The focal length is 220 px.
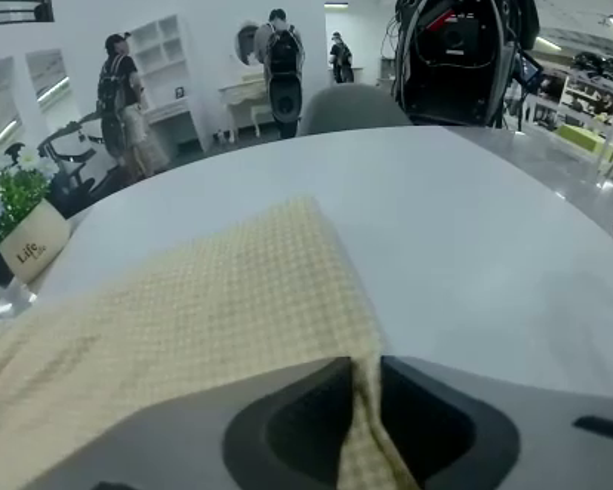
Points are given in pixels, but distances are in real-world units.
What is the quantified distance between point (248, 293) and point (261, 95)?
3383 mm

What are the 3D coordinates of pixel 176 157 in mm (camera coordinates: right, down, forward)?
(-1945, -1253, 3123)

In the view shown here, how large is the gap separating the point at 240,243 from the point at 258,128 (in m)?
3.424

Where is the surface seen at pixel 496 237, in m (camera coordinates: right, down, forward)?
(0.166, -0.007, 0.151)

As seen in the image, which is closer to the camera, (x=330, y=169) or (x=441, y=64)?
(x=330, y=169)

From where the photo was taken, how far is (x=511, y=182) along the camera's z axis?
207mm

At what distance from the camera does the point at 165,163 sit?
2.980 meters

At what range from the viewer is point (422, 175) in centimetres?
24.4

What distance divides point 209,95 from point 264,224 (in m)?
3.678

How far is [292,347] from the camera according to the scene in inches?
4.69

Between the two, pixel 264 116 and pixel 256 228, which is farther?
pixel 264 116

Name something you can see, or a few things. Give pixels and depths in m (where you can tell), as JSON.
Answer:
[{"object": "checked fabric", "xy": [181, 308], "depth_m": 0.152}, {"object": "black backpack", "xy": [462, 5]}]

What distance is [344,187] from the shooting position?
24.6cm

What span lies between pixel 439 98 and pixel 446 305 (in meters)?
0.660

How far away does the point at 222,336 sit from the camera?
5.23 inches

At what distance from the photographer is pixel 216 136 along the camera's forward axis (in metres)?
3.237

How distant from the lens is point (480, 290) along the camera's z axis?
122 millimetres
